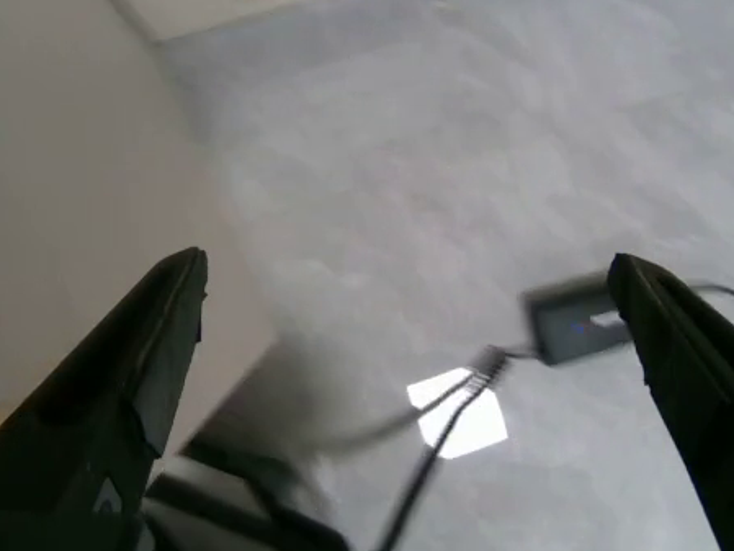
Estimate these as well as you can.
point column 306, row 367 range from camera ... 79 cm
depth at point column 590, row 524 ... 82 cm
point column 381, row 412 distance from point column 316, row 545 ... 26 cm
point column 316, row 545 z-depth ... 56 cm
